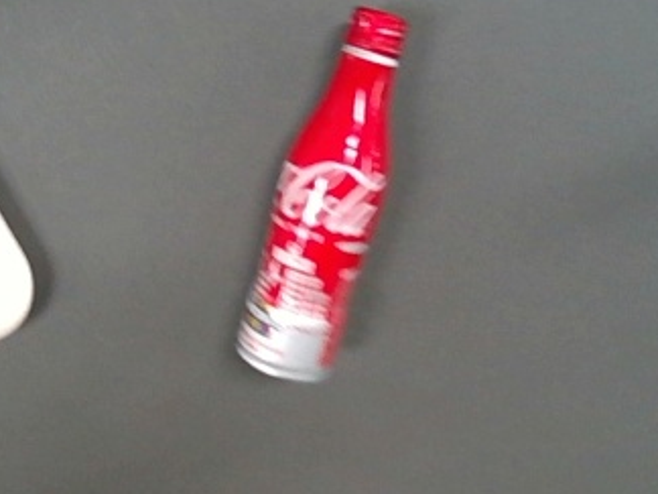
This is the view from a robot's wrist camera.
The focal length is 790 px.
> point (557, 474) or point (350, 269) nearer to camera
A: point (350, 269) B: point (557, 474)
A
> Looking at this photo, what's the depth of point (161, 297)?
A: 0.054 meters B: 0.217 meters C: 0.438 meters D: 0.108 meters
C
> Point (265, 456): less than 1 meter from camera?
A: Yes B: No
A
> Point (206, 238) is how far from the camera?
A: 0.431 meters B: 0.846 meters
A
